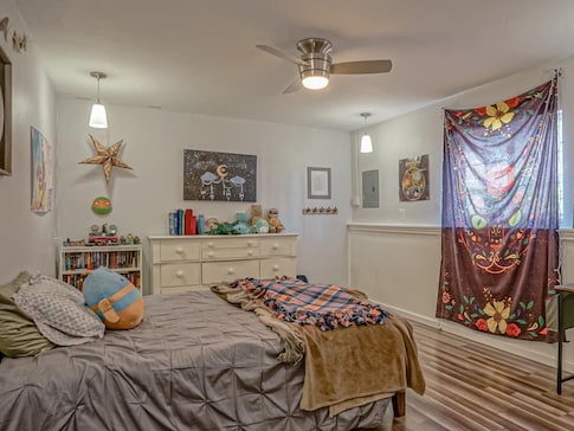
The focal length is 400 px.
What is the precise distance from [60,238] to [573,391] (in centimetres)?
475

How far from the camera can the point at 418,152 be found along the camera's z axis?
15.1 feet

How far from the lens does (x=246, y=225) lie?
495cm

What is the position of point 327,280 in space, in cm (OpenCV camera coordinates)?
(59, 93, 575)

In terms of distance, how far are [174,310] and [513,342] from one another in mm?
2906

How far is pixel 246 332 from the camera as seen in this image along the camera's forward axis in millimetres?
2200

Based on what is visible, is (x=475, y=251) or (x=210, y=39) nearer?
(x=210, y=39)

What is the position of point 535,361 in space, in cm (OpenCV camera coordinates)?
(211, 124, 323)

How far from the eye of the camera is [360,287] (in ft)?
18.5

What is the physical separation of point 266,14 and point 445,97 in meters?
2.43

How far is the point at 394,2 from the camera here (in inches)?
91.9

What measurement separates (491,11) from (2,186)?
2.91m

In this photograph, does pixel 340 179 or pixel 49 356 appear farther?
pixel 340 179

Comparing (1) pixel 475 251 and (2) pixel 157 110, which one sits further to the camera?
(2) pixel 157 110

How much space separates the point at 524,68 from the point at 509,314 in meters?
2.13

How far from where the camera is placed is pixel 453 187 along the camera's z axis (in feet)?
13.3

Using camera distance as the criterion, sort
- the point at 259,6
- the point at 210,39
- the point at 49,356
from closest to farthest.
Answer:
the point at 49,356
the point at 259,6
the point at 210,39

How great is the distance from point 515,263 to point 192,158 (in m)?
3.66

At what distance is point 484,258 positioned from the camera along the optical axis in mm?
3656

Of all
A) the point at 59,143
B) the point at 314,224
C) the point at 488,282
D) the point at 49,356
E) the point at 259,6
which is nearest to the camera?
the point at 49,356

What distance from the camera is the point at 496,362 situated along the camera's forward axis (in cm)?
325

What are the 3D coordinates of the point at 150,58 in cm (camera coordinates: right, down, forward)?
(-105, -122, 327)

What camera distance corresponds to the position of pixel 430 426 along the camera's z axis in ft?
7.54
